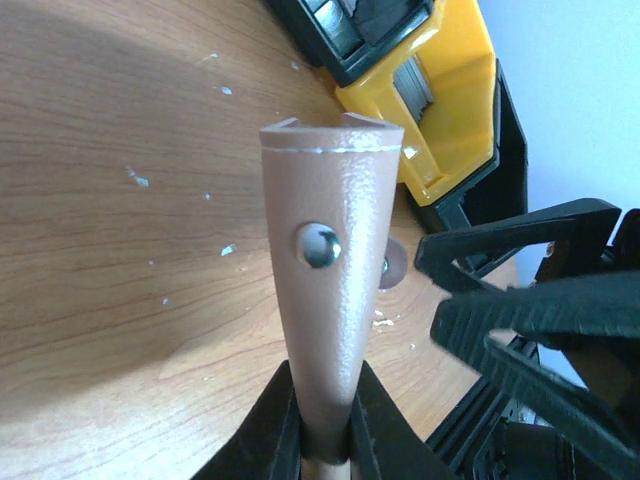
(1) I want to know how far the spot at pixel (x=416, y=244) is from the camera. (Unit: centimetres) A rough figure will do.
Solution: About 36 centimetres.
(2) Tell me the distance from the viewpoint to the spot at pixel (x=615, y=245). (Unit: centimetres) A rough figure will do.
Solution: The spot at pixel (x=615, y=245) sits about 16 centimetres away.
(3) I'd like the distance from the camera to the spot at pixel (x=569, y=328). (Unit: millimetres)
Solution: 106 millimetres, roughly.
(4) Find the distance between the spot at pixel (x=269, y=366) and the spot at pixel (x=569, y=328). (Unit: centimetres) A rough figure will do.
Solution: approx 14 centimetres
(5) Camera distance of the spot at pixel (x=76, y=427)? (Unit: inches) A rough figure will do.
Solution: Roughly 5 inches from the viewpoint.
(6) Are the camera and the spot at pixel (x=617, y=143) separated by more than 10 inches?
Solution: yep
